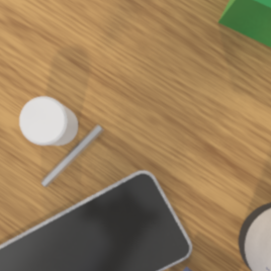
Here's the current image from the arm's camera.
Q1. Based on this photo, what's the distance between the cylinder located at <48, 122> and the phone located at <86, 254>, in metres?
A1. 0.108 metres

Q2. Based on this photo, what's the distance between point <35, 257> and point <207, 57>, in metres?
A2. 0.193 metres

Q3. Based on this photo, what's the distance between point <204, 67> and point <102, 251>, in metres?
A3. 0.153 metres

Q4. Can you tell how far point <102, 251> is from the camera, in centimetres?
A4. 27.0 centimetres

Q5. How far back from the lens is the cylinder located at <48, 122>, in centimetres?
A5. 22.1 centimetres

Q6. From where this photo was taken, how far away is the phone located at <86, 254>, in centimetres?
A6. 27.0 centimetres

